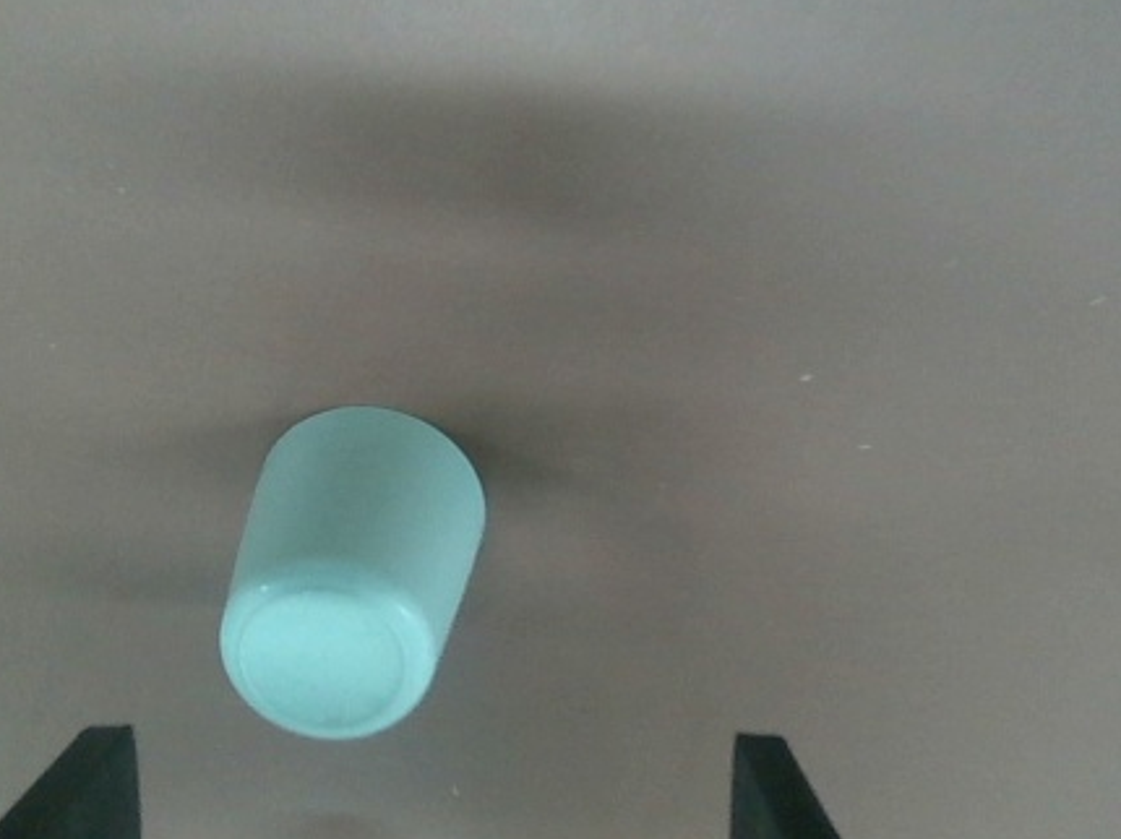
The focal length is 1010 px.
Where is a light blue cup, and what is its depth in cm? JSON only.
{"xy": [363, 527], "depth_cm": 27.0}
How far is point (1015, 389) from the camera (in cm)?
31.9
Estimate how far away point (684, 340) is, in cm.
31.5
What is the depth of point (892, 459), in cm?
32.9
